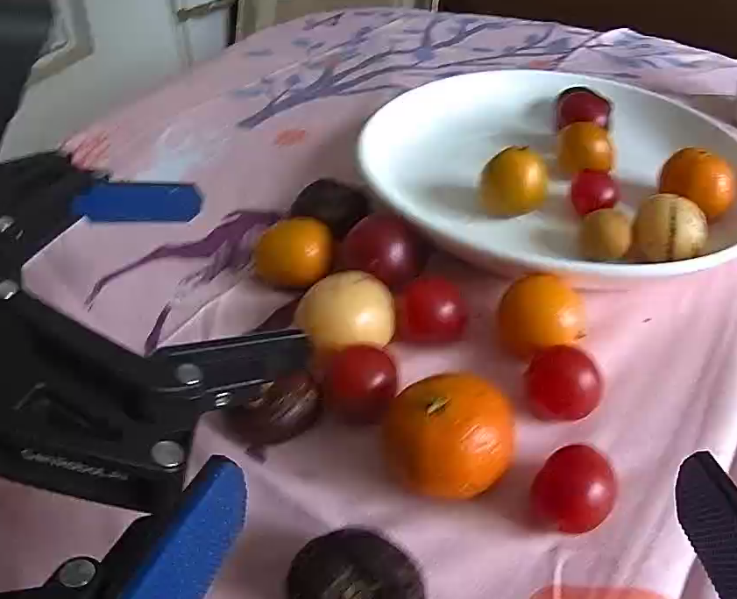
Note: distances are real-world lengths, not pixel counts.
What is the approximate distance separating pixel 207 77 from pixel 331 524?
544 millimetres

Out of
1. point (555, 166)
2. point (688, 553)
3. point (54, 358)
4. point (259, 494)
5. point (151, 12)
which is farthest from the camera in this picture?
point (151, 12)

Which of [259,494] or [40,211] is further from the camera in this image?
[259,494]

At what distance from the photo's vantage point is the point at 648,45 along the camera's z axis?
0.553 metres

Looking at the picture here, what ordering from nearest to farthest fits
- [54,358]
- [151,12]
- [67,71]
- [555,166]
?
[54,358] < [555,166] < [67,71] < [151,12]

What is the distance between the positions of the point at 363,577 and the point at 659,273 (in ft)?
0.556

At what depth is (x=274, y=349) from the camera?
16.2 cm

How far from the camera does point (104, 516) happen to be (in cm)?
18.9

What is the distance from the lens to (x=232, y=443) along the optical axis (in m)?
0.211

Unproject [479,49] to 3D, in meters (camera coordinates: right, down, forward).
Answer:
(0.118, -0.287, 0.563)

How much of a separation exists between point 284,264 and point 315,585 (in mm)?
159

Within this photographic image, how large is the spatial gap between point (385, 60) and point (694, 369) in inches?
18.11

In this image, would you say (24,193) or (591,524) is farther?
(24,193)

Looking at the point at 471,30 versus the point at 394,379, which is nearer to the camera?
the point at 394,379

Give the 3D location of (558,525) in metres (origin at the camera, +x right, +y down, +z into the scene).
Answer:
(0.059, 0.074, 0.156)

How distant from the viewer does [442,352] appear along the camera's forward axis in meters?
0.234

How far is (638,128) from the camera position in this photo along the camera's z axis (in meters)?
0.356

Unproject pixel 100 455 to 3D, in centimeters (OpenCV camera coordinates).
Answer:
(-6.3, 3.5, 11.0)

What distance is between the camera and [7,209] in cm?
15.9

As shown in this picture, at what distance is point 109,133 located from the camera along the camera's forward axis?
0.484 meters

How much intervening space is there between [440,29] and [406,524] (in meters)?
0.622

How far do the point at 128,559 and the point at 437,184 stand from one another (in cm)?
28.7

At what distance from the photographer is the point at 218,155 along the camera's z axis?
414 millimetres
